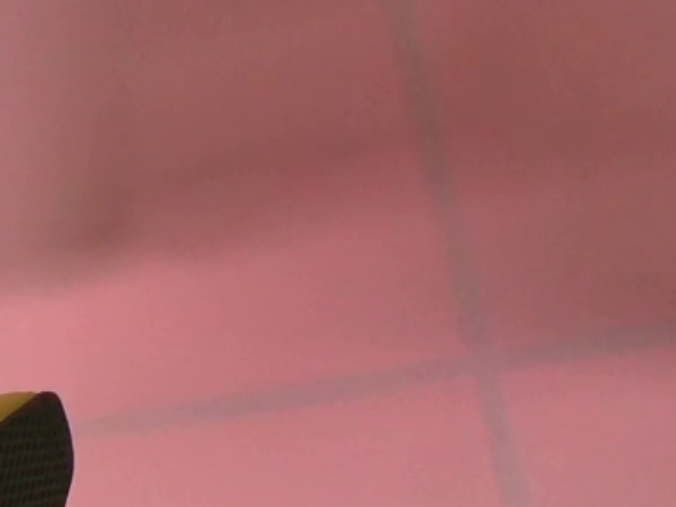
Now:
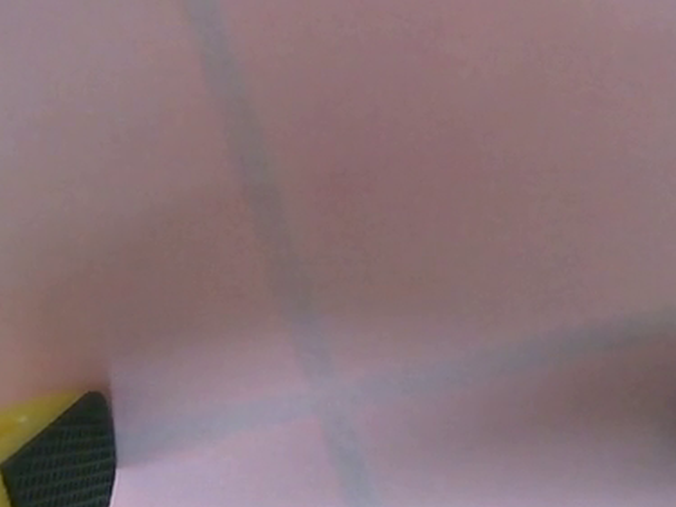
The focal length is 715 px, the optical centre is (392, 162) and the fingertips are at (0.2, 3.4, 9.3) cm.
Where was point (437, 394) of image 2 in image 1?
[573, 365]
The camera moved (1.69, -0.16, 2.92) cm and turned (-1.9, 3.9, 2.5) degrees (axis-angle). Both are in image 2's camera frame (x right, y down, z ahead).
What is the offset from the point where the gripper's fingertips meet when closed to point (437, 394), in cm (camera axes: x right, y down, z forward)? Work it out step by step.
Match in image 1: (573, 365)
Lens distortion: small
With the camera's turn undone = (573, 365) rotated by (1.9, -3.9, -2.5) degrees = (529, 330)
Disparity in x = 529 - 437 = 92 px
Pixels from centre = 529 - 392 = 137 px
Depth = (focal length * move right - pixels from centre * move ahead) / disparity = (715 * 1.69 - 137 * 2.92) / 92 = (1208.35 - 400.04) / 92 = 808.31 / 92 = 8.8 cm
Right of the camera = (x - centre x) * depth / focal length = (437 - 392) * 8.8 / 715 = 0.6 cm
Down from the camera = (y - centre y) * depth / focal length = (394 - 162) * 8.8 / 715 = 2.9 cm
From the fingertips = (right, down, depth) - fingertips = (0.6, 2.9, 8.8) - (0.2, 3.4, 9.3) = (0.4, -0.5, -0.5) cm
Between the fingers? yes
